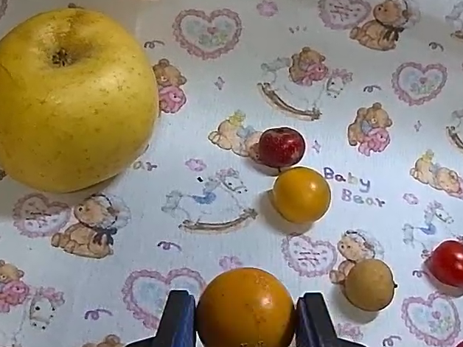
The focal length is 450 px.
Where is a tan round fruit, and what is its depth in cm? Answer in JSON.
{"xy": [370, 283], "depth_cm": 19.4}
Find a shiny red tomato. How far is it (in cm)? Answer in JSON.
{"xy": [452, 263], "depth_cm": 21.6}
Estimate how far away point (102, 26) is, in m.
0.185
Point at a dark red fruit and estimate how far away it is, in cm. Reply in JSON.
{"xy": [282, 147], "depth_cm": 24.3}
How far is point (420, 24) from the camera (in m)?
0.229
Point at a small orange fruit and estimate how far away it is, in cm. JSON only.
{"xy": [246, 319], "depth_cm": 11.2}
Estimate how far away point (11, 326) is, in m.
0.161
